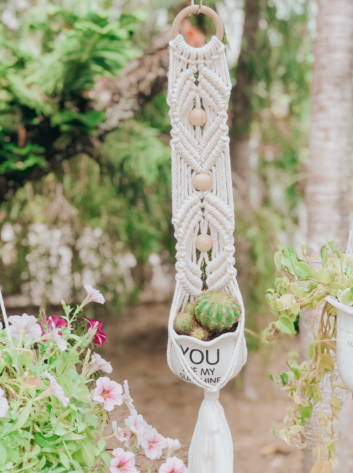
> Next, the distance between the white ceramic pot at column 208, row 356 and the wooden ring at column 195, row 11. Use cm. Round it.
The 3D distance between the white ceramic pot at column 208, row 356 and the wooden ring at column 195, row 11 comes to 46cm.
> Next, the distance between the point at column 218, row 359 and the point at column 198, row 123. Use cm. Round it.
The 3D distance between the point at column 218, row 359 and the point at column 198, row 123 comes to 31cm.
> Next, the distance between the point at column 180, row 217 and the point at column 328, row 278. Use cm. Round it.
The 3D distance between the point at column 180, row 217 and the point at column 328, row 278 comes to 21cm.
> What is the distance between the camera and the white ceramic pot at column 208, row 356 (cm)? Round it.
Relative to the camera, the white ceramic pot at column 208, row 356 sits at a depth of 76cm.
